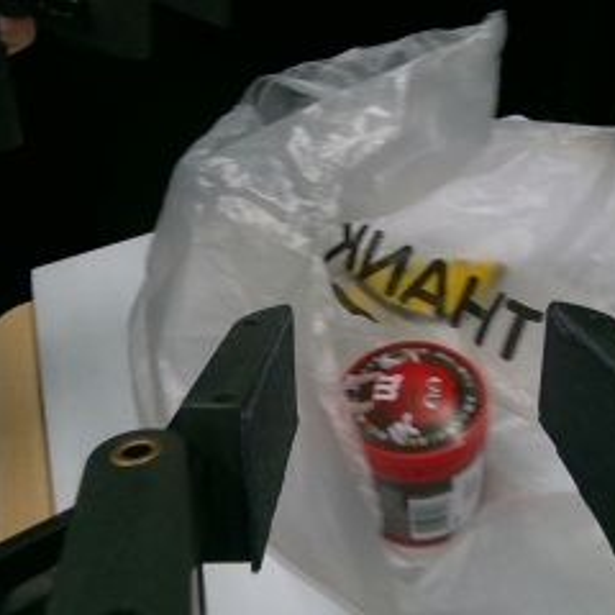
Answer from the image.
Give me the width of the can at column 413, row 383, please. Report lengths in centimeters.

4.9 cm

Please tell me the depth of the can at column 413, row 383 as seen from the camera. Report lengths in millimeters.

234 mm

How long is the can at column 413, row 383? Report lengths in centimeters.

8.6 cm

